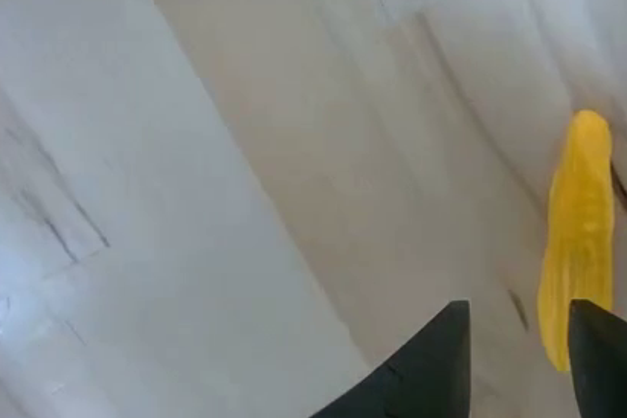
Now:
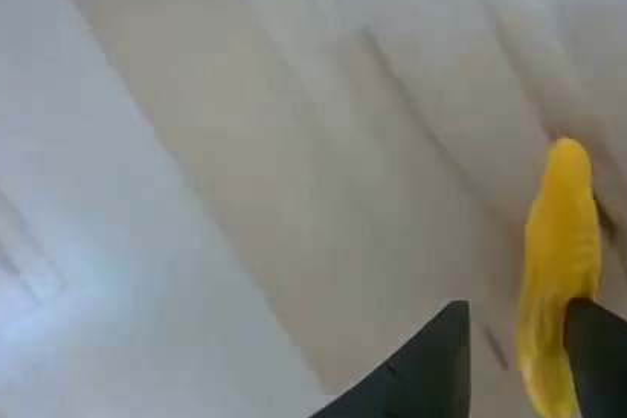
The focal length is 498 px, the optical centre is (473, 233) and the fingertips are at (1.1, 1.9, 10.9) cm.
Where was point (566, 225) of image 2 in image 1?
[584, 196]
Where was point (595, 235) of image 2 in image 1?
[609, 207]
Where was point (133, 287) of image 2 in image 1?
[177, 252]
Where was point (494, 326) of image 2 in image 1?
[519, 289]
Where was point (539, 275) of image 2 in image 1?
[559, 245]
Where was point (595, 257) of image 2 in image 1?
[608, 229]
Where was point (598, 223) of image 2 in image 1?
[614, 194]
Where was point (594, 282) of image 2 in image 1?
[607, 252]
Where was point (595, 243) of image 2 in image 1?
[609, 215]
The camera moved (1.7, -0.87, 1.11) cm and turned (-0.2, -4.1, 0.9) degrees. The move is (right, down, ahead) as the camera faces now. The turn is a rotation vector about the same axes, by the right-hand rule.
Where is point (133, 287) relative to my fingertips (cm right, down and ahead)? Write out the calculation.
In image 1: (177, 252)
Lens distortion: small
Without the rotation = (177, 252) rotated by (0.2, 4.1, -0.9) degrees = (224, 254)
Parallax in x = 224 - 133 = 91 px
Pixels from centre = 224 - 473 = -249 px
Depth = (focal length · move right - pixels from centre · move ahead) / parallax = (498 · 1.7 - (-249) · 1.11) / 91 = (846.6 - (-276.39)) / 91 = 1122.99 / 91 = 12.3 cm
Right of the camera = (x - centre x) · depth / focal length = (133 - 473) · 12.3 / 498 = -8.4 cm
Down from the camera = (y - centre y) · depth / focal length = (287 - 233) · 12.3 / 498 = 1.3 cm
Offset = (right, down, depth) - fingertips = (-8.4, 1.3, 12.3) - (1.1, 1.9, 10.9) = (-9.5, -0.6, 1.4) cm
Is that point where the fingertips would close? no
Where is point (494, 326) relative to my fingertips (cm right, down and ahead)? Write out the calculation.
In image 1: (519, 289)
Lens distortion: small
Without the rotation = (519, 289) rotated by (0.2, 4.1, -0.9) degrees = (556, 287)
Parallax in x = 556 - 494 = 62 px
Pixels from centre = 556 - 473 = 83 px
Depth = (focal length · move right - pixels from centre · move ahead) / parallax = (498 · 1.7 - 83 · 1.11) / 62 = (846.6 - 92.13) / 62 = 754.47 / 62 = 12.2 cm
Right of the camera = (x - centre x) · depth / focal length = (494 - 473) · 12.2 / 498 = 0.5 cm
Down from the camera = (y - centre y) · depth / focal length = (326 - 233) · 12.2 / 498 = 2.3 cm
Offset = (right, down, depth) - fingertips = (0.5, 2.3, 12.2) - (1.1, 1.9, 10.9) = (-0.6, 0.4, 1.3) cm
Is that point where the fingertips would close? maybe
